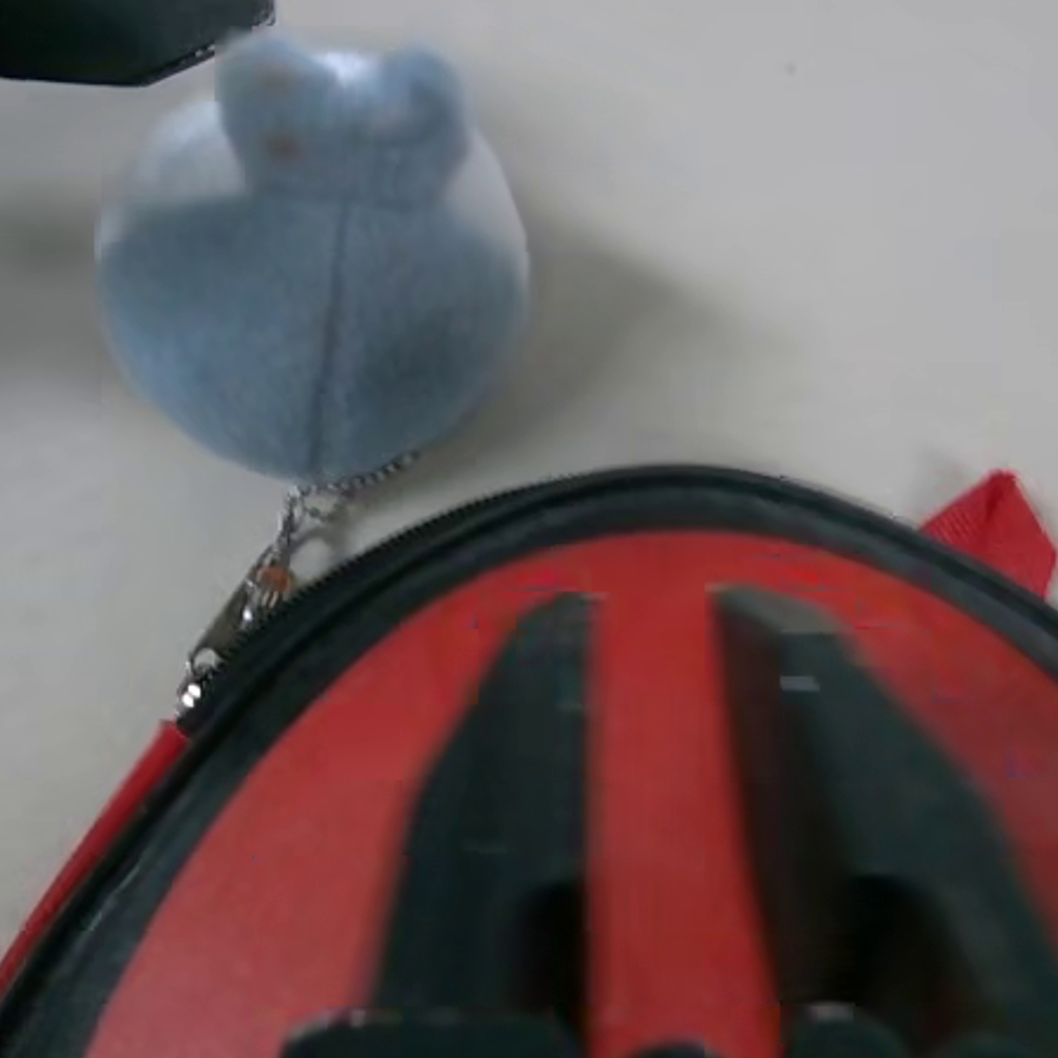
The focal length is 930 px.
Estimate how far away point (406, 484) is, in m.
0.196
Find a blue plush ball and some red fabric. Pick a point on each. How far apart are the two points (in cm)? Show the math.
Blue plush ball: at (314, 246), depth ≈ 14.4 cm
Red fabric: at (990, 521), depth ≈ 17.6 cm
Gap across the image ≈ 12.8 cm
Depth gap = 17.6 - 14.4 = 3.2 cm
Total distance = sqrt(gap across the image^2 + depth gap^2) = sqrt(12.8^2 + 3.2^2) = 13.2 cm
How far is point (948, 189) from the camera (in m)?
0.227
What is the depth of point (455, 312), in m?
0.159
